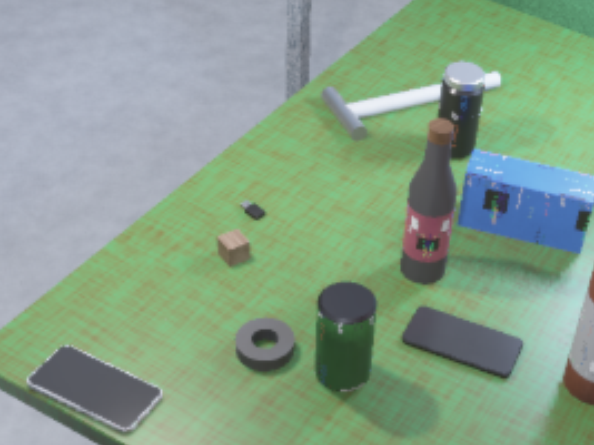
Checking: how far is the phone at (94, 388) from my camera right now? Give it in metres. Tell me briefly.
Depth: 1.21 m.
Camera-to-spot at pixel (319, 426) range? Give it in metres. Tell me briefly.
Looks like 1.18 m.
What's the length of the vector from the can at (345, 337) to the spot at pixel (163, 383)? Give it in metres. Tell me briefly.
Approximately 0.23 m.
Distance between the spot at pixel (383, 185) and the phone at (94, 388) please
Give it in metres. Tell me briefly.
Close to 0.52 m.
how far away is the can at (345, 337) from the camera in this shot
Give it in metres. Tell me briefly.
Somewhere near 1.15 m.
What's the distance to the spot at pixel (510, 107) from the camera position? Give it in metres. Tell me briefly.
The depth is 1.67 m.
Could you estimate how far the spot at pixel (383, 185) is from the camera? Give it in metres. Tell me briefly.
Close to 1.51 m.
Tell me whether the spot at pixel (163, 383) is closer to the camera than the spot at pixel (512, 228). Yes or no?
yes
